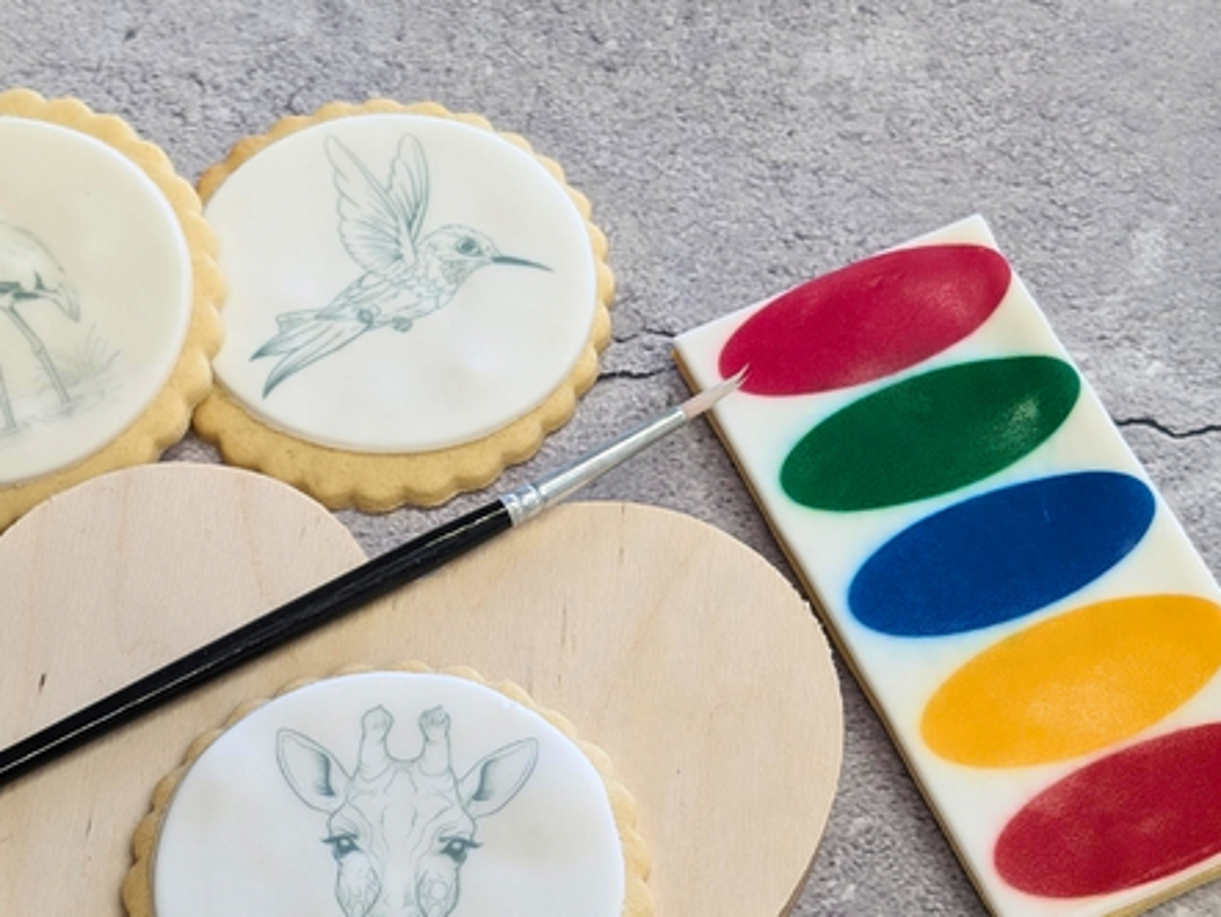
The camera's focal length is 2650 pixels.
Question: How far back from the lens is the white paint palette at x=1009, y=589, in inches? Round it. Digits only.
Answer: 14

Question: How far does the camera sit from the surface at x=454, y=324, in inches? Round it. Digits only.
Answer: 15

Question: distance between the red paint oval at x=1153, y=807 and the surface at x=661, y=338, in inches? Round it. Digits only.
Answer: 4

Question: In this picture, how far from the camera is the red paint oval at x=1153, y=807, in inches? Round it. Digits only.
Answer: 14

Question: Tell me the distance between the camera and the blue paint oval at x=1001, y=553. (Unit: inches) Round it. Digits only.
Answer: 14

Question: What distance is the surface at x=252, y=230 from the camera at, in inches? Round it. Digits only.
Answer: 15

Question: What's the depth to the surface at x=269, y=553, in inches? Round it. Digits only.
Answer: 14

